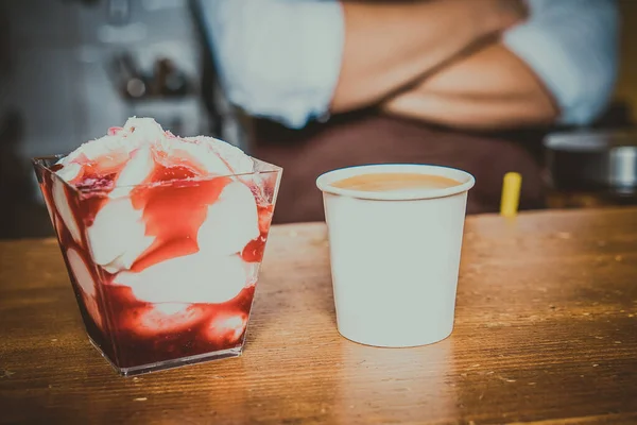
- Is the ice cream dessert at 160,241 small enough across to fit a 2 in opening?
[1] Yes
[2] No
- 2
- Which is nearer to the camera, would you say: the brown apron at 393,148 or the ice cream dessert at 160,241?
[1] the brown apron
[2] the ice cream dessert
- 2
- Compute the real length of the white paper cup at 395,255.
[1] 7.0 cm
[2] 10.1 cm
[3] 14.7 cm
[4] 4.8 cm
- 1
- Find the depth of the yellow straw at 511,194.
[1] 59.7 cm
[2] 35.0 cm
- 1
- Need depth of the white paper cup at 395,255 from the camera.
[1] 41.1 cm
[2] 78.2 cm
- 1
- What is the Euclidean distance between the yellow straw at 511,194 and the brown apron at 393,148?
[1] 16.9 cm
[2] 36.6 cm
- 2
